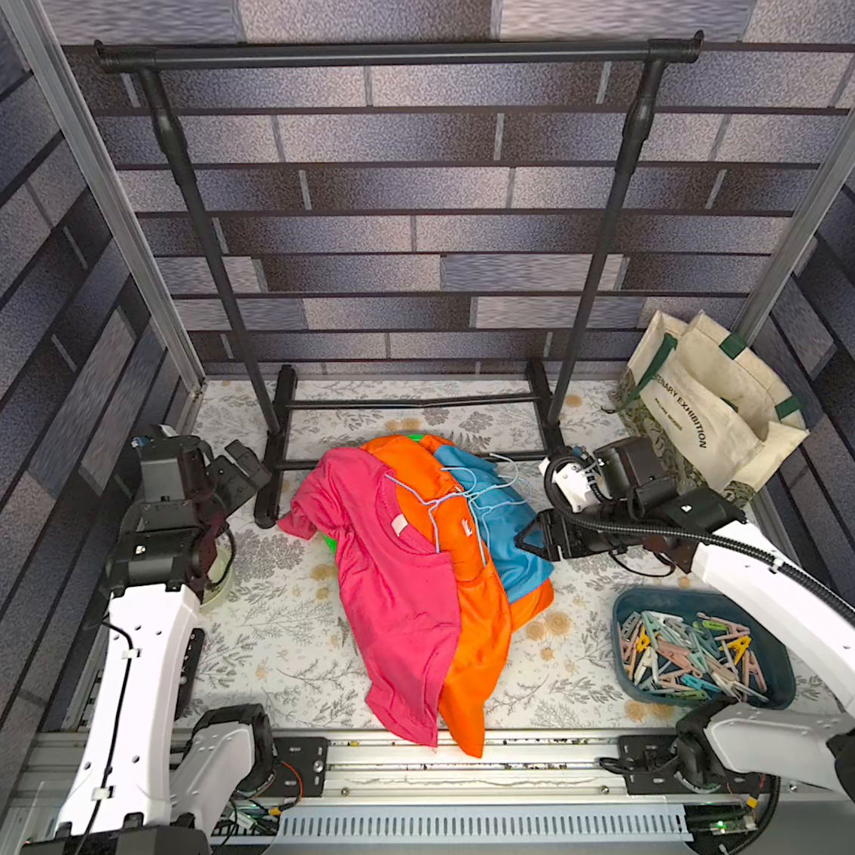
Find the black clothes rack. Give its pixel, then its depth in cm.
(543, 403), 115.1 cm
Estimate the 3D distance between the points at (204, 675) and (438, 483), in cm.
46.7
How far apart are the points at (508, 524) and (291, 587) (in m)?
0.38
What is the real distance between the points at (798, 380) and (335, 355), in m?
0.93
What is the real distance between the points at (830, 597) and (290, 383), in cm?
99.8
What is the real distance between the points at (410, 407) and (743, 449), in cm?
62.2
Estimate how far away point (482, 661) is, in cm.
76.1
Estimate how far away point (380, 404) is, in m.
1.21
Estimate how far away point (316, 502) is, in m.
0.91
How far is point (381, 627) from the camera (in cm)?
77.3
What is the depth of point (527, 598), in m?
0.81
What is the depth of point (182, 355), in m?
1.19
